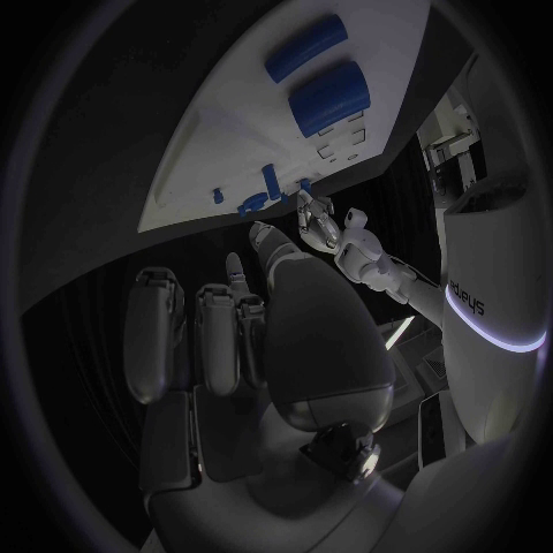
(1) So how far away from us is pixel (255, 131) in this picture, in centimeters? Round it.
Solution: 13 centimeters
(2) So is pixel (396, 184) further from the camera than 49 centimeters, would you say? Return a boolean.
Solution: true
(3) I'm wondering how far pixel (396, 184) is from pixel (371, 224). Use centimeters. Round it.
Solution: 47 centimeters
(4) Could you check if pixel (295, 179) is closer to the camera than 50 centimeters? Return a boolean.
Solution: true
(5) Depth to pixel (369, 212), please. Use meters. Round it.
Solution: 1.16 meters
